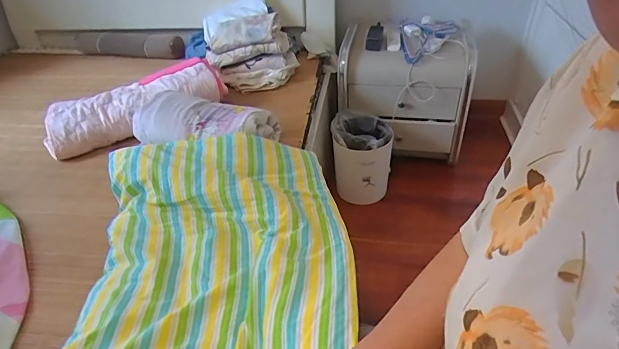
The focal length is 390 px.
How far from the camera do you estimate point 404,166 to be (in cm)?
159.6

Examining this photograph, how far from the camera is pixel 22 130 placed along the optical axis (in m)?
1.335

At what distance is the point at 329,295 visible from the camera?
0.632m

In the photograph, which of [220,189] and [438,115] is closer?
[220,189]

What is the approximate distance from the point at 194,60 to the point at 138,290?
2.903 ft

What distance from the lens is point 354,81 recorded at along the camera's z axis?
1.484 metres

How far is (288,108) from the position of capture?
1.292m

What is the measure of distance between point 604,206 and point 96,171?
114.5cm

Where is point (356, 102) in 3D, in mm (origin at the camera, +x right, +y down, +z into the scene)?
(176, -271, 1485)

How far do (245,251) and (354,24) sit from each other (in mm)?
1264

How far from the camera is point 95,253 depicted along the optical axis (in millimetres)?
853

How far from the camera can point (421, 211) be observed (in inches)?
56.94

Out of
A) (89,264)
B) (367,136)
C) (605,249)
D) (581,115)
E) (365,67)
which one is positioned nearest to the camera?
(605,249)

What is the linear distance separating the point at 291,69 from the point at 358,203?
0.564 m

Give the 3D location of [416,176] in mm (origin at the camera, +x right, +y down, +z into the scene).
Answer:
(426, 8, 1574)

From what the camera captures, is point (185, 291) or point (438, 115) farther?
point (438, 115)

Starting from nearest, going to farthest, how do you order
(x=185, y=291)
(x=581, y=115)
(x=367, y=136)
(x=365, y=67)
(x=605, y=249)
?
1. (x=605, y=249)
2. (x=581, y=115)
3. (x=185, y=291)
4. (x=367, y=136)
5. (x=365, y=67)

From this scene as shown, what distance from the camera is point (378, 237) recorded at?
1343 millimetres

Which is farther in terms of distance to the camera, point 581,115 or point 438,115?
point 438,115

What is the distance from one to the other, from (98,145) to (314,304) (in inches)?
34.66

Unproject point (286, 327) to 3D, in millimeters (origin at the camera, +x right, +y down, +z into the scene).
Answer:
(-34, 221, 574)

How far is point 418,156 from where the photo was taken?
1618 millimetres

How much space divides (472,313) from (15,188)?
46.96 inches
